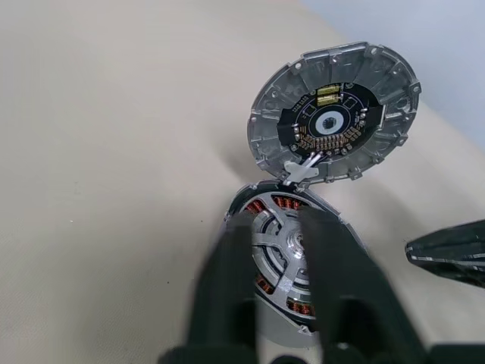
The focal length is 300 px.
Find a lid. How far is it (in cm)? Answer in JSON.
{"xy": [336, 110], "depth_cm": 15.6}
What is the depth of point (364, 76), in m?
0.14
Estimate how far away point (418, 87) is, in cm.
14.4
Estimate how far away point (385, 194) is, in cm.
27.8
